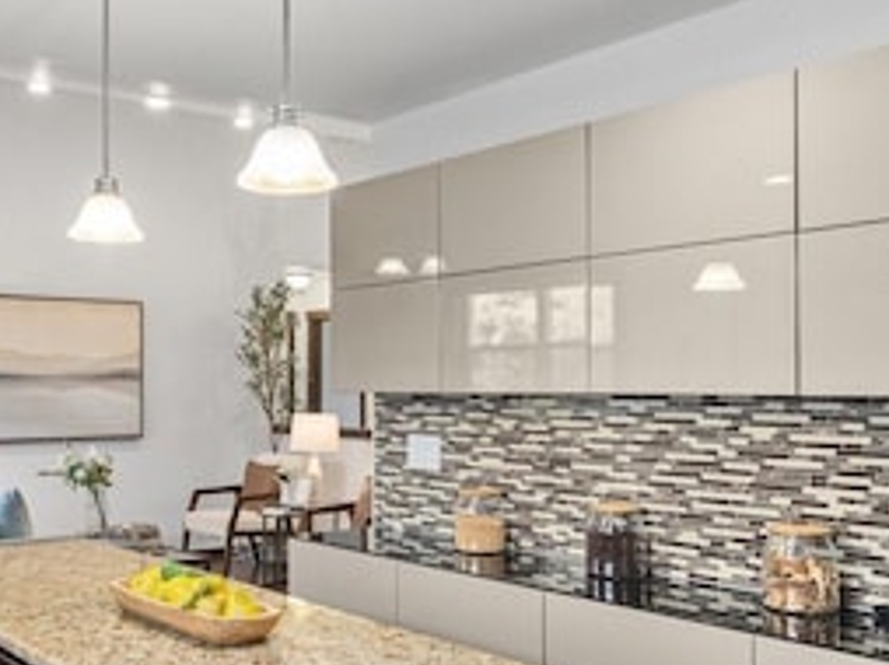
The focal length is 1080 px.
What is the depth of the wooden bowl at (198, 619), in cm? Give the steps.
Endpoints: (116, 603), (280, 620)
True size ≈ 33.2 cm
Size in pixels = √((280 − 116)² + (620 − 603)²) = 165 px
Depth = focal length × true size ÷ size in pixels = 1080 × 33.2 ÷ 165 = 217.3 cm
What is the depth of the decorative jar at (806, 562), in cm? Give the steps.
Endpoints: (800, 520), (800, 615)
True size ≈ 23.5 cm
Size in pixels = 615 − 520 = 95 px
Depth = focal length × true size ÷ size in pixels = 1080 × 23.5 ÷ 95 = 267.2 cm
